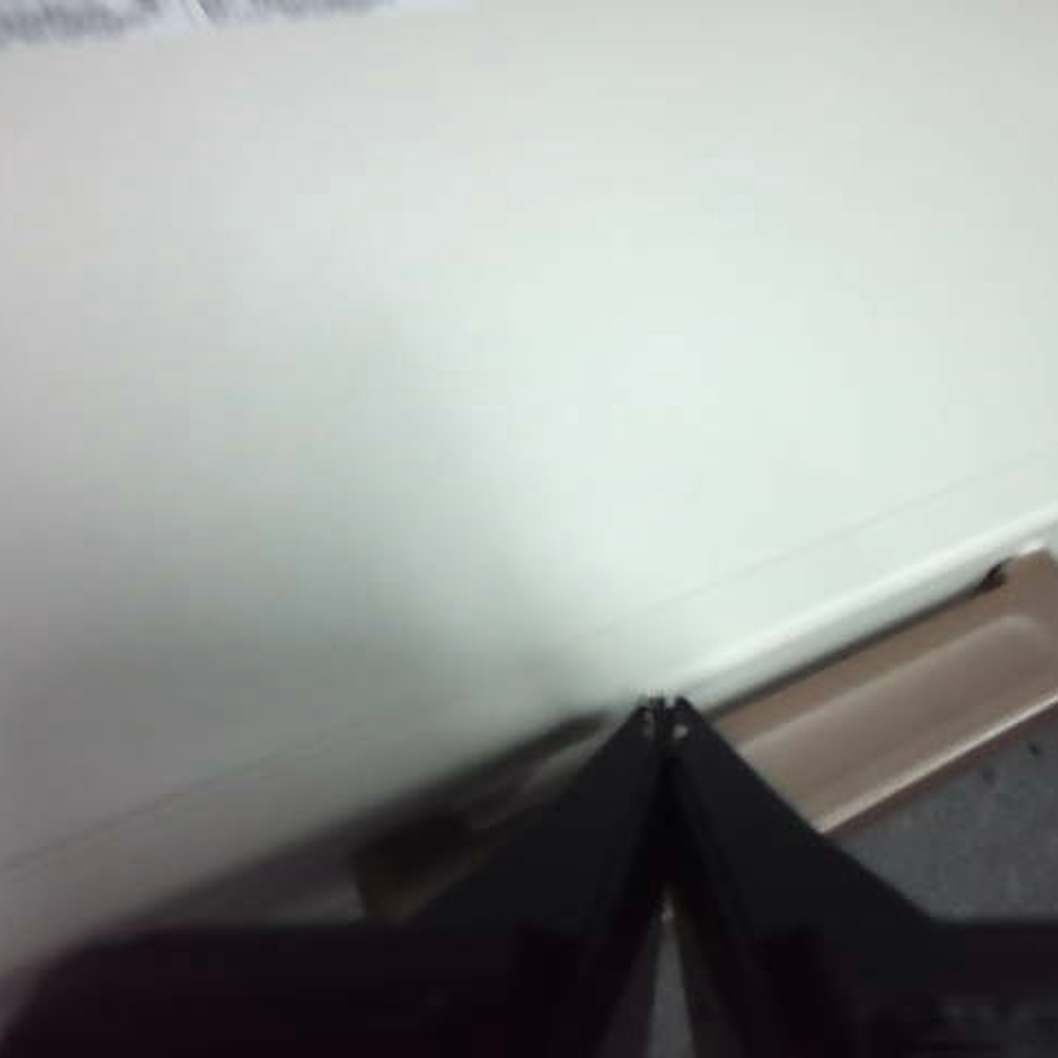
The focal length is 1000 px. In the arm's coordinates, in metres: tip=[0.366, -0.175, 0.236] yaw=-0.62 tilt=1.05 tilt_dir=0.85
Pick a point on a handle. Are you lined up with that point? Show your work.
Handle: at (935, 695)
Going straight down, the gripper lands at: (647, 837)
Offset right in the picture ≈ 0.050 m
Offset up in the picture ≈ 0.030 m
Picture right, in the arm's axes = (cos(yaw), sin(yaw)) = (cos(-0.62), sin(-0.62)) = (0.814, -0.581)
Picture up, in the arm's axes = (-sin(yaw), cos(yaw)) = (0.581, 0.814)
Move = offset right * picture right + offset up * picture up = 0.050 * (0.814, -0.581) + 0.030 * (0.581, 0.814) = (0.058, -0.005) m
Target = tip + move = (0.366, -0.175) + (0.058, -0.005) = (0.424, -0.180) m
Distance to move = sqrt(0.058^2 + (-0.005)^2) = 0.058 m
Lined up (within 0.02 m)? 0.058 >= 0.02, so no
